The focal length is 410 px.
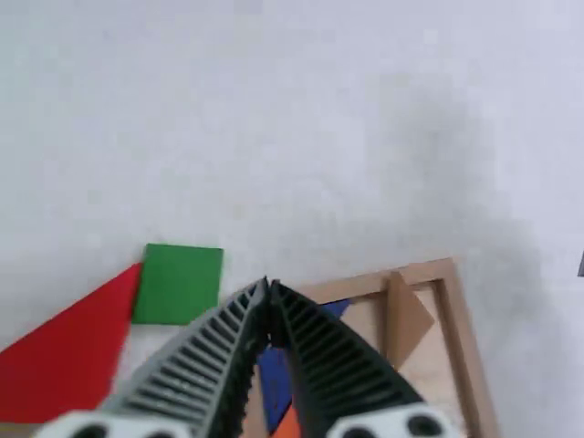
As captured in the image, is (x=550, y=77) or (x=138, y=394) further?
(x=550, y=77)

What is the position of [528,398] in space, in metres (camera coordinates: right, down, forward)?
(0.117, 0.089, 0.205)

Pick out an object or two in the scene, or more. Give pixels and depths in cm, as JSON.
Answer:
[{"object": "green square", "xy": [175, 284], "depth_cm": 18.3}, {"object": "red triangle", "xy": [64, 350], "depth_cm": 17.6}]

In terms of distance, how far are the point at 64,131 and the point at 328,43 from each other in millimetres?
151

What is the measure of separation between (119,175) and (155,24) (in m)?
0.091

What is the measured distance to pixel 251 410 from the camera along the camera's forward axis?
0.578 feet

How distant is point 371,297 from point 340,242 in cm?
3.1

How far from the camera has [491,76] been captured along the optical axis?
0.250 metres

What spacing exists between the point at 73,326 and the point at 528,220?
23.5 centimetres

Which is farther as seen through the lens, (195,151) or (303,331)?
(195,151)

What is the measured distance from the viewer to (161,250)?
18.7 cm

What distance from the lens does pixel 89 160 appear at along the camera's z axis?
20.4cm

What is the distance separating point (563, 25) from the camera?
27.1cm

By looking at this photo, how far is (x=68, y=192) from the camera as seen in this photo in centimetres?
19.8

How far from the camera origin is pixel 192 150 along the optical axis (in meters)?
0.212

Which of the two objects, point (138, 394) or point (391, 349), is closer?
point (138, 394)

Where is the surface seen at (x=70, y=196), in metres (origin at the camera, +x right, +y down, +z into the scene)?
(-0.106, -0.011, 0.198)

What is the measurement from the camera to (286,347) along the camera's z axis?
0.103 m
